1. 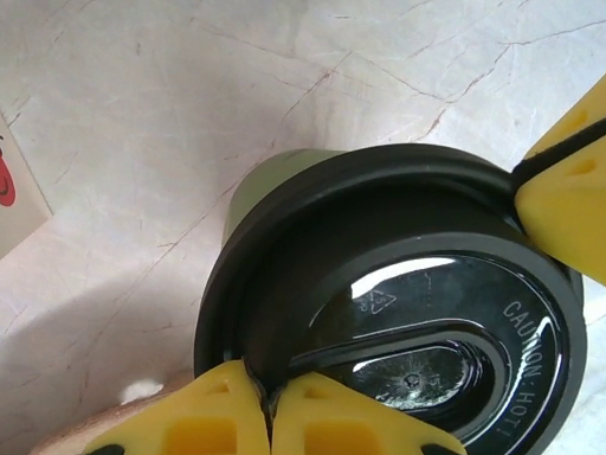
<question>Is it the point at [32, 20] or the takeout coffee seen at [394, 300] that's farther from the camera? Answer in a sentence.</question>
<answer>Out of the point at [32, 20] and the takeout coffee seen at [394, 300], the one further from the camera is the point at [32, 20].</answer>
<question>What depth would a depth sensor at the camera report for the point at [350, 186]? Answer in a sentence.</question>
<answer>The photo places the point at [350, 186] at a depth of 86 mm.</answer>
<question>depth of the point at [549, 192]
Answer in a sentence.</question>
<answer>Along the camera's viewing axis, the point at [549, 192] is 86 mm out.</answer>
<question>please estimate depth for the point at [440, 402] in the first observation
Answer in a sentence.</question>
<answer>The camera is separated from the point at [440, 402] in the first observation by 105 mm.</answer>
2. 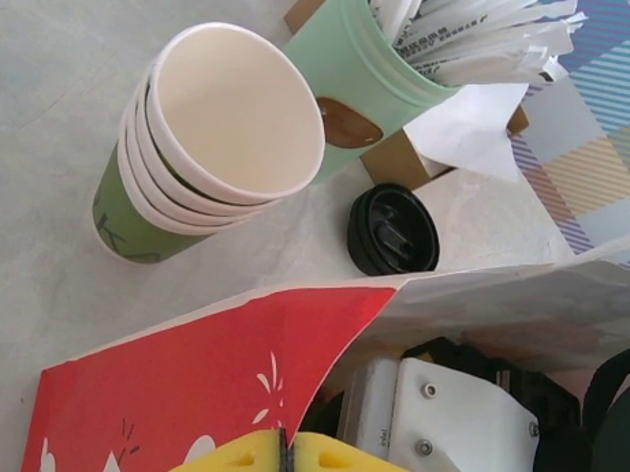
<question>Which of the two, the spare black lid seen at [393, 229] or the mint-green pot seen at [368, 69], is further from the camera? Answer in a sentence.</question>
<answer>Comparing the spare black lid seen at [393, 229] with the mint-green pot seen at [368, 69], the object at greater depth is the spare black lid.</answer>
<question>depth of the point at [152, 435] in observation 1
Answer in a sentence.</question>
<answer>The photo places the point at [152, 435] in observation 1 at a depth of 66 mm.</answer>
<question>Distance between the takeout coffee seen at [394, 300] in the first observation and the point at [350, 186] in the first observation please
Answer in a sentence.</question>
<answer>A straight line from the takeout coffee seen at [394, 300] in the first observation to the point at [350, 186] in the first observation would be 23 mm long.</answer>
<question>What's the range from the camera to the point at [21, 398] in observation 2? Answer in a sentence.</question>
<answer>The camera is separated from the point at [21, 398] in observation 2 by 287 mm.</answer>
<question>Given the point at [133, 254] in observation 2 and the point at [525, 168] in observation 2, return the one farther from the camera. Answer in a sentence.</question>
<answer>From the camera's viewpoint, the farther of the point at [133, 254] in observation 2 and the point at [525, 168] in observation 2 is the point at [525, 168] in observation 2.</answer>
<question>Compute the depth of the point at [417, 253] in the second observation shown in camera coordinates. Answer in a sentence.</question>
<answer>The point at [417, 253] in the second observation shown has a depth from the camera of 483 mm.</answer>
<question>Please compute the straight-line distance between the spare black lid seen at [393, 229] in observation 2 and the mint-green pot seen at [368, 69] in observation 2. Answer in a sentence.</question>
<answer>The actual distance between the spare black lid seen at [393, 229] in observation 2 and the mint-green pot seen at [368, 69] in observation 2 is close to 173 mm.</answer>
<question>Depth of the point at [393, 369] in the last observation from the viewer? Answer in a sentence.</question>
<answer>Looking through the camera, the point at [393, 369] in the last observation is about 199 mm away.</answer>
